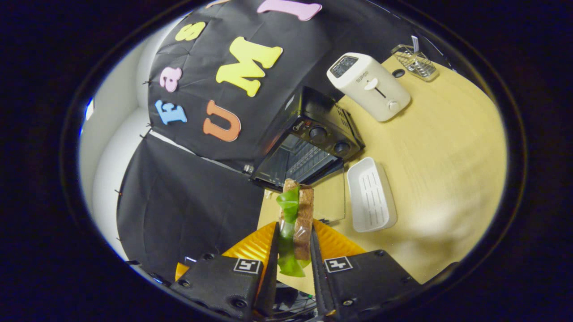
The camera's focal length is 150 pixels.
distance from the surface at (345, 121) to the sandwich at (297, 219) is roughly 13.0 inches
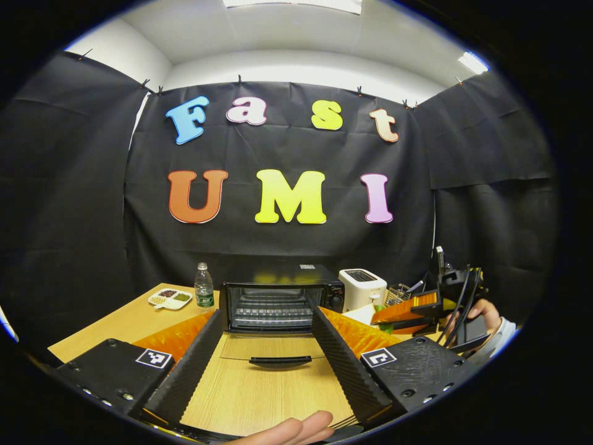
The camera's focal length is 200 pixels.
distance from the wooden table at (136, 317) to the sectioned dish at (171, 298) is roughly 7.3 inches
